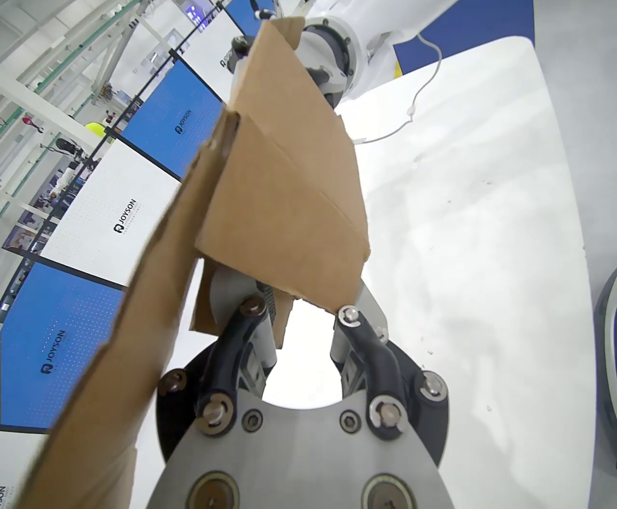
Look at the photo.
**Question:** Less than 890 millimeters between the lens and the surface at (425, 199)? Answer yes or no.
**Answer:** yes

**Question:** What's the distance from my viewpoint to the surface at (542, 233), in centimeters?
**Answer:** approx. 25.8 centimeters

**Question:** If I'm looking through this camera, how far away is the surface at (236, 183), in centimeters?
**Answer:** approx. 7.0 centimeters

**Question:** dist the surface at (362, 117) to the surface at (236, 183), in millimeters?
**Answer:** approx. 617 millimeters

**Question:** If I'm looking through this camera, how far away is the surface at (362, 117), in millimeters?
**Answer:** approx. 560 millimeters

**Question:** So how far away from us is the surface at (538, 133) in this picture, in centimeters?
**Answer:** approx. 30.3 centimeters

